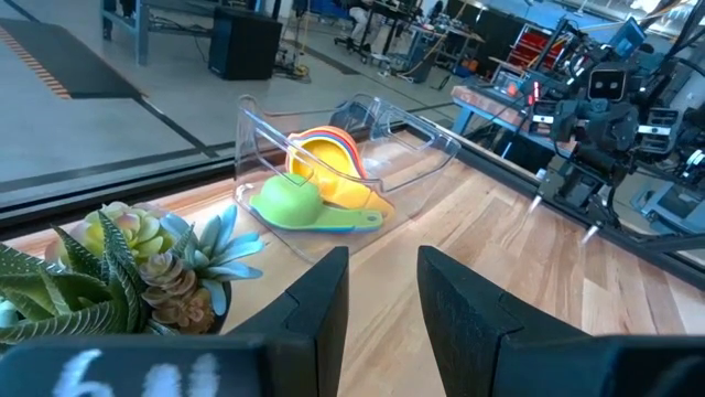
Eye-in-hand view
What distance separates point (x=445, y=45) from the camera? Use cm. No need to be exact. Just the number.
498

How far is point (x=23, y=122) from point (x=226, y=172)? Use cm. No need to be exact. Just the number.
216

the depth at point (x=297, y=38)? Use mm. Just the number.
4915

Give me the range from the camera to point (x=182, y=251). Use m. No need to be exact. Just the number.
0.17

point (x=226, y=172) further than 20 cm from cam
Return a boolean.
true

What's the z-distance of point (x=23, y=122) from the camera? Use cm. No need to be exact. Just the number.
184

